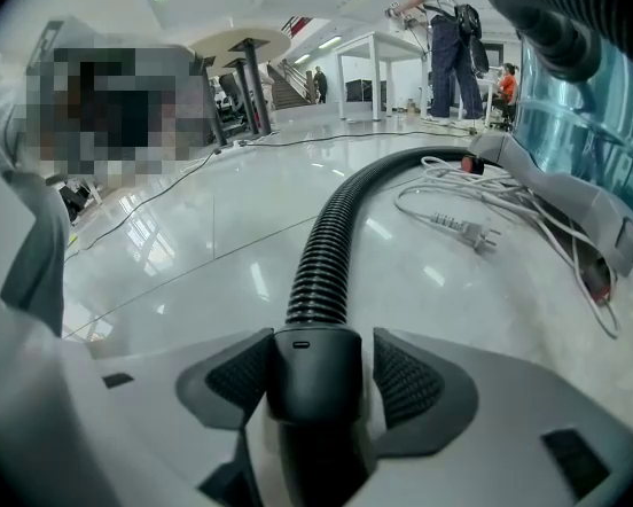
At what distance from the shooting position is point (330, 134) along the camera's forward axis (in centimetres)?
77.6

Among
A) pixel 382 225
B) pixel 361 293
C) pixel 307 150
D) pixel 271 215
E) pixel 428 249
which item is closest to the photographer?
pixel 361 293

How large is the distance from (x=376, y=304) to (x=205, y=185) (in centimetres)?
54.2

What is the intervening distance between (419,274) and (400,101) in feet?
19.323

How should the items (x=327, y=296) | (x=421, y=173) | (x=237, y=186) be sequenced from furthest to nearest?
(x=237, y=186) > (x=421, y=173) > (x=327, y=296)

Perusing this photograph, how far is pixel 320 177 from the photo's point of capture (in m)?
0.342

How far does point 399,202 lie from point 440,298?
155 millimetres

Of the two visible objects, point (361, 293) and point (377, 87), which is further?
point (377, 87)

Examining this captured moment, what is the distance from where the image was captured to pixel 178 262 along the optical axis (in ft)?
0.674

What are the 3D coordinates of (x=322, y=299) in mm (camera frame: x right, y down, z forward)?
(4, 30, 110)

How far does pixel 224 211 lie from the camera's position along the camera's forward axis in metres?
0.289

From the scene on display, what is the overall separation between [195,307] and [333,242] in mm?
149

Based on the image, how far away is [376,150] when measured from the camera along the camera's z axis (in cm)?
46.5

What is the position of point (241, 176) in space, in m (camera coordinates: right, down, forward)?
(-0.210, -0.214, 0.431)

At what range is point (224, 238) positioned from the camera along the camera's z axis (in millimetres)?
229

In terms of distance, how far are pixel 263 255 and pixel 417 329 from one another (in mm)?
168

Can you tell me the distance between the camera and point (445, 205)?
21.4 centimetres

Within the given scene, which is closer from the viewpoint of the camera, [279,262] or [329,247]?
[329,247]

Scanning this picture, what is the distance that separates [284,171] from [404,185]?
0.282 m

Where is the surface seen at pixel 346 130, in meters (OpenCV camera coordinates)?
(0.182, -0.732, 0.880)

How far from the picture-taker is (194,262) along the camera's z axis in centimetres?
20.1

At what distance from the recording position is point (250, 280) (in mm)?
167

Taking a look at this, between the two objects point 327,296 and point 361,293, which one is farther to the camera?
point 361,293
